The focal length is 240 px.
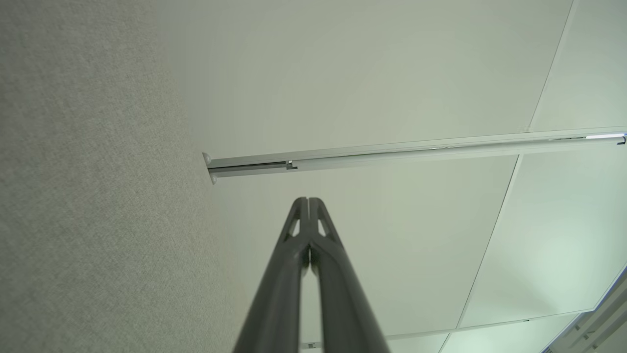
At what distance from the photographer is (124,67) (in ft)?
0.705

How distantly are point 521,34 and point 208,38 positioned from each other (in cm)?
83.0

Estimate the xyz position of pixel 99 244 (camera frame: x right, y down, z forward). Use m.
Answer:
(-0.154, 0.041, 0.166)

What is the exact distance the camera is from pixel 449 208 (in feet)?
2.867

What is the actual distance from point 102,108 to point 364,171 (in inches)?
27.33

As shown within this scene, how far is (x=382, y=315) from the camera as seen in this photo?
1124 millimetres

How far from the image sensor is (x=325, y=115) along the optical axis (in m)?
0.693

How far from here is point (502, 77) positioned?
67.6 centimetres

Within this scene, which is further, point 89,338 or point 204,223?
point 204,223

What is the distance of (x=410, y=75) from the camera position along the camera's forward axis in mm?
656

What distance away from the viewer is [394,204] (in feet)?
2.797

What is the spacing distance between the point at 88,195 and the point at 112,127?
6.3cm

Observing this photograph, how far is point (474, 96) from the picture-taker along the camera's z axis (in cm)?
69.8

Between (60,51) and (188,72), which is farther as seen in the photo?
(188,72)

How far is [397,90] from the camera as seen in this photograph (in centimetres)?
67.4

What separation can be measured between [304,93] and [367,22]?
0.231 meters

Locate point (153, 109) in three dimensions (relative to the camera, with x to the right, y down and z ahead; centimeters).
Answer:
(-17.5, -8.4, 25.6)

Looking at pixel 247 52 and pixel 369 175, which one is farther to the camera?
pixel 369 175

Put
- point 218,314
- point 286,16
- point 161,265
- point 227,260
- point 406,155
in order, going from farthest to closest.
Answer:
point 406,155 → point 286,16 → point 227,260 → point 218,314 → point 161,265

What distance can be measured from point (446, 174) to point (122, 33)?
2.881 feet

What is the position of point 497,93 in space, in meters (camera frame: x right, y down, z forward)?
(0.551, -0.281, 0.698)

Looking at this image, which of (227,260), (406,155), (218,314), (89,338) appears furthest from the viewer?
(406,155)

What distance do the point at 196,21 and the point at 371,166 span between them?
0.611m
